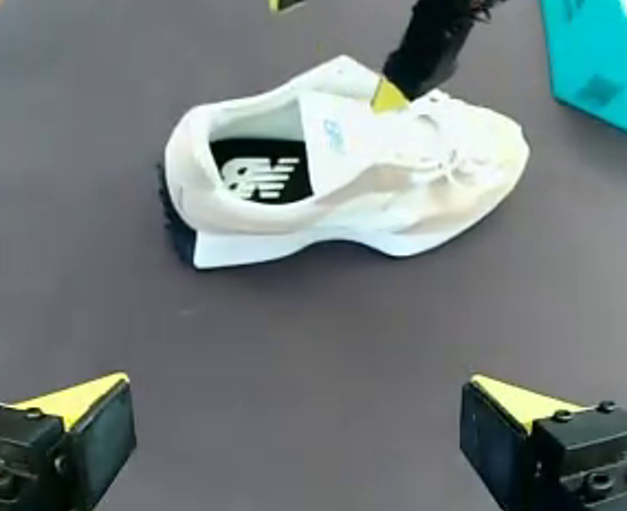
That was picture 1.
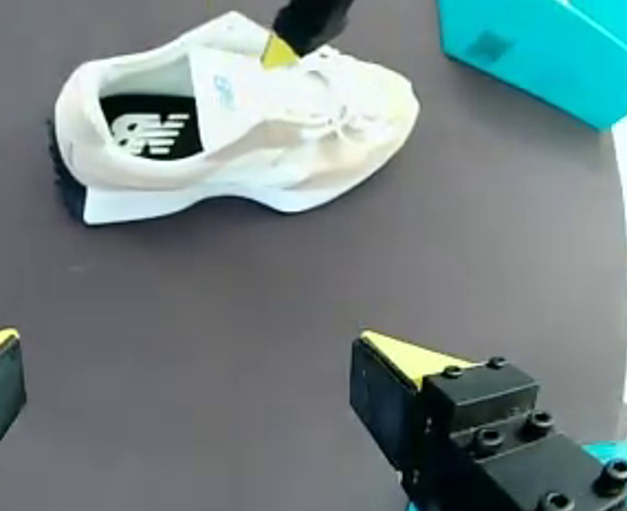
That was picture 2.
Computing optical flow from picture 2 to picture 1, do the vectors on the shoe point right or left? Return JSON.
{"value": "right"}
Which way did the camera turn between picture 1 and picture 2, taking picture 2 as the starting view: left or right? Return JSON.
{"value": "left"}
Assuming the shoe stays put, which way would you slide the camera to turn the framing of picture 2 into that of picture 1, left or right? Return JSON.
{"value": "left"}
